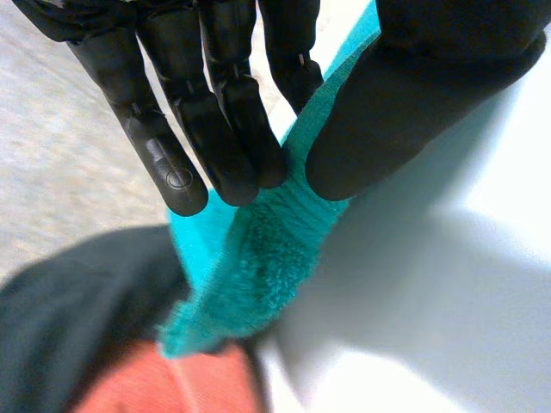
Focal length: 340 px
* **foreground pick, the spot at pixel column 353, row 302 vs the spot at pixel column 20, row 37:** spot at pixel column 353, row 302
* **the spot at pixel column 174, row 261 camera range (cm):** 22
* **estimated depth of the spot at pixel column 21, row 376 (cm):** 18
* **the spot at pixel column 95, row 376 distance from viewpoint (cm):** 19
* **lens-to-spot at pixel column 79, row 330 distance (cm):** 19
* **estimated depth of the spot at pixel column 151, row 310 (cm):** 20
